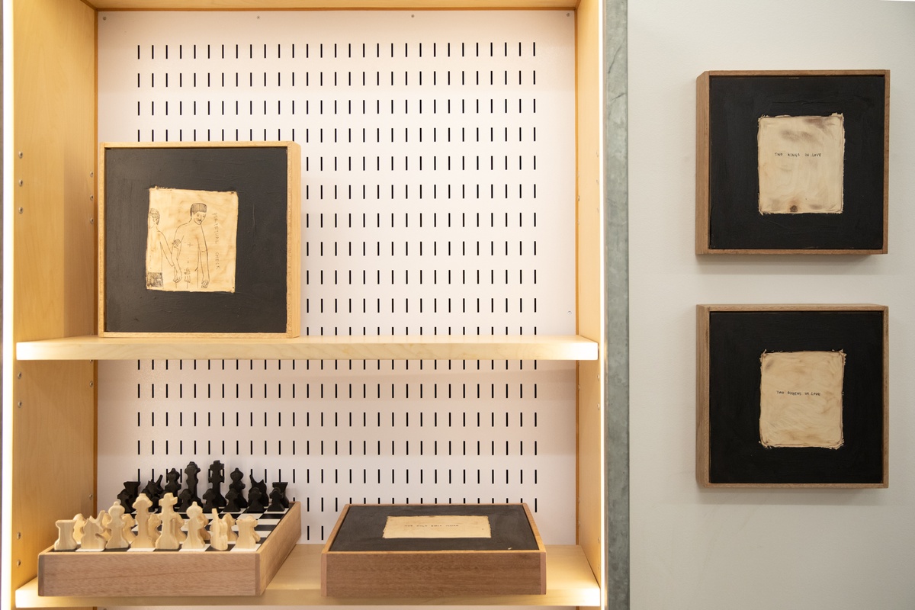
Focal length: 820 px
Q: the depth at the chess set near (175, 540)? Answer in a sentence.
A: The range from the camera to the chess set near (175, 540) is 1332 millimeters.
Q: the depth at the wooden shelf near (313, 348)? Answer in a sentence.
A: The range from the camera to the wooden shelf near (313, 348) is 1320 millimeters.
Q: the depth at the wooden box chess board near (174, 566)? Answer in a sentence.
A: The range from the camera to the wooden box chess board near (174, 566) is 1304 millimeters.
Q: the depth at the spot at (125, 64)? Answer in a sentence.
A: The range from the camera to the spot at (125, 64) is 1559 millimeters.
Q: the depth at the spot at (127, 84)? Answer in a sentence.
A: The range from the camera to the spot at (127, 84) is 1561 millimeters.
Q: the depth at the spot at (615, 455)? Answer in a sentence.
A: The range from the camera to the spot at (615, 455) is 1255 millimeters.
